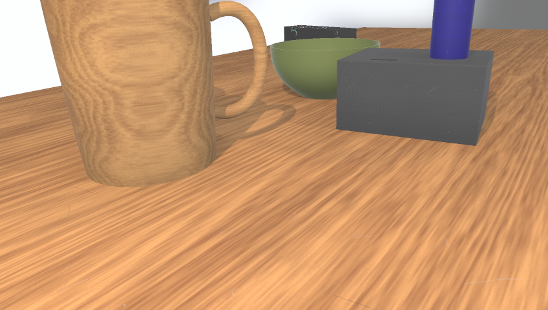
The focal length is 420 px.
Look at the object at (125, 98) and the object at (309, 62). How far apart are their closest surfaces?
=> 10.5 centimeters
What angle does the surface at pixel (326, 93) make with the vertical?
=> 51 degrees
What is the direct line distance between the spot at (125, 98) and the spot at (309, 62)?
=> 21.5 centimeters
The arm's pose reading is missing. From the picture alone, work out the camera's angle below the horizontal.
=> 21 degrees
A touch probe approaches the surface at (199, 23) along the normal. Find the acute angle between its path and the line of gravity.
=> 89 degrees
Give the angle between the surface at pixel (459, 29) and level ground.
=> 90 degrees
